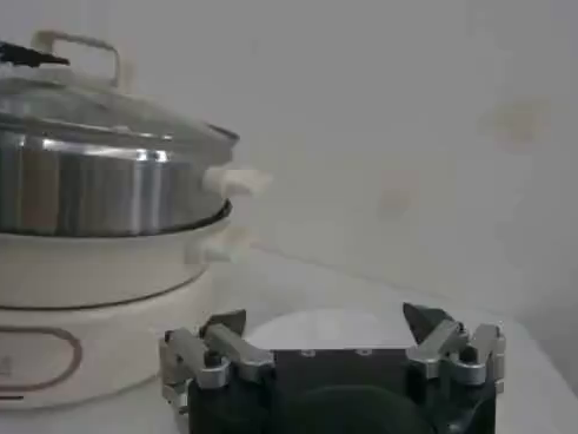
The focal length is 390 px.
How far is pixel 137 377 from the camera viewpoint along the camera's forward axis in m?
0.334

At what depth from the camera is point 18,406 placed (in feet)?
0.937

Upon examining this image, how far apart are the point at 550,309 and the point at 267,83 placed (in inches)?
24.24

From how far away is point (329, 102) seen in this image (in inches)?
24.95

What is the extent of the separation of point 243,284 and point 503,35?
53.1 cm

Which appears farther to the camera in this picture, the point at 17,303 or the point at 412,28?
the point at 412,28

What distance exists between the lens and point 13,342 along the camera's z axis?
0.878 ft

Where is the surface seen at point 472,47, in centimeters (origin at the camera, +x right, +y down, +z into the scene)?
(27.7, -25.4, 56.4)

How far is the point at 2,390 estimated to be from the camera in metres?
0.278

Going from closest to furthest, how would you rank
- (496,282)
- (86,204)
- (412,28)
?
(86,204), (412,28), (496,282)

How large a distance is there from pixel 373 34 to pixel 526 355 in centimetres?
52.7

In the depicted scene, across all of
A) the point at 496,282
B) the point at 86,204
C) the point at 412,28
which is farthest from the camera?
the point at 496,282

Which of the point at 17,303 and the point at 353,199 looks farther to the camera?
the point at 353,199

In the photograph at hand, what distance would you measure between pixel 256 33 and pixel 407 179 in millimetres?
347

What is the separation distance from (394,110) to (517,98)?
183 millimetres

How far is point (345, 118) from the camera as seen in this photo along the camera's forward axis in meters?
0.634

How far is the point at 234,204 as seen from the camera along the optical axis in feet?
2.350

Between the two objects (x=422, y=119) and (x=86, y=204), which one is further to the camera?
(x=422, y=119)

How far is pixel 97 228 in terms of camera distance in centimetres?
26.6

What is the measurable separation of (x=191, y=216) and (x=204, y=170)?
3.9 cm

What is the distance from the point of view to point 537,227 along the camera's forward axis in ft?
1.975

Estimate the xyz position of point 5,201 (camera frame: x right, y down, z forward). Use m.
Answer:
(-0.174, -0.010, 0.242)

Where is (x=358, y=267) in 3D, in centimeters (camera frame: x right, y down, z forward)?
(12.6, 9.0, 68.8)
